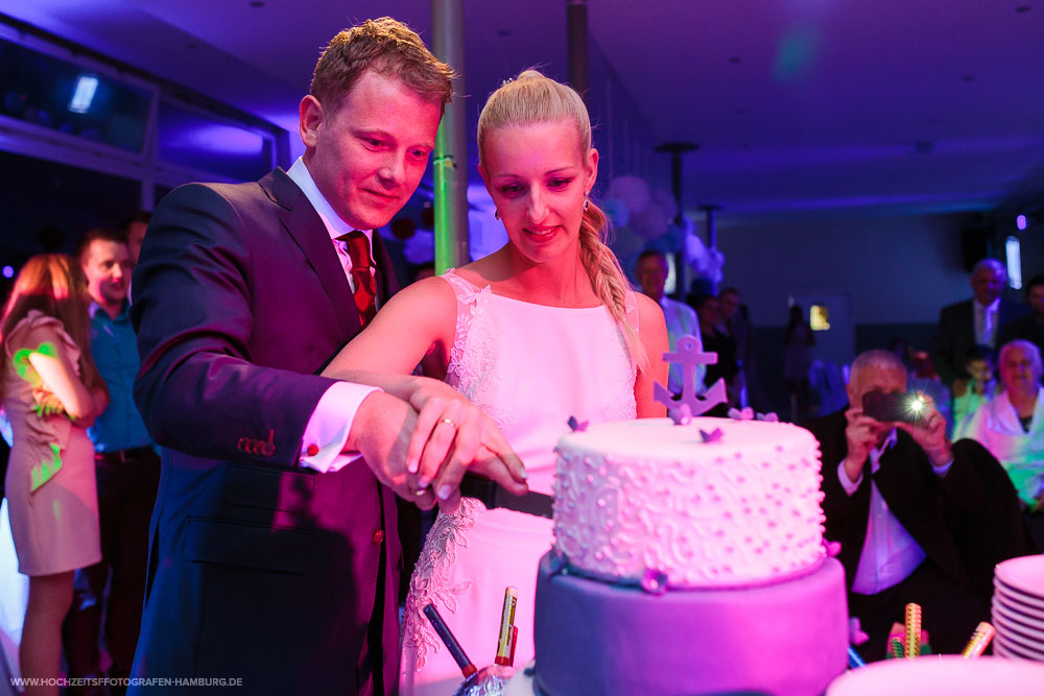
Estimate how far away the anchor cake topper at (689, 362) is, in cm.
98.2
